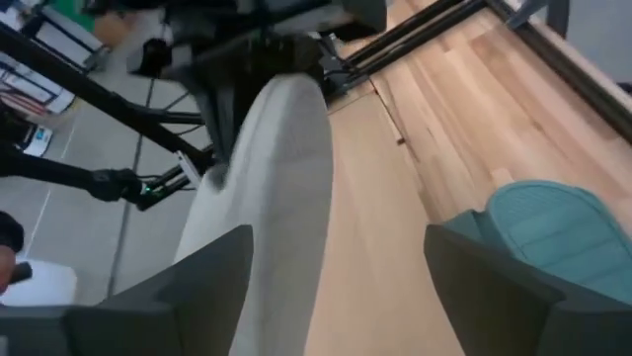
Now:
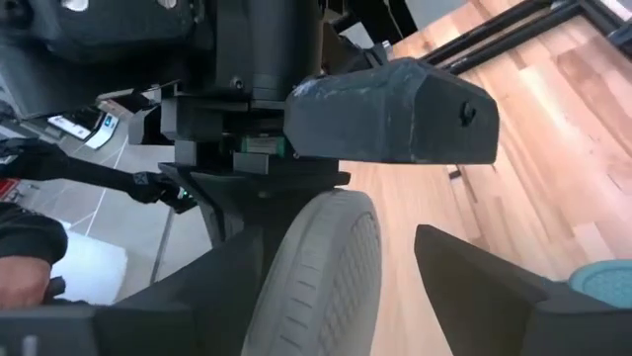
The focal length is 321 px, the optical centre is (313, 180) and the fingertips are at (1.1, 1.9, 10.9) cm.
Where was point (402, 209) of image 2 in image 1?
[359, 168]
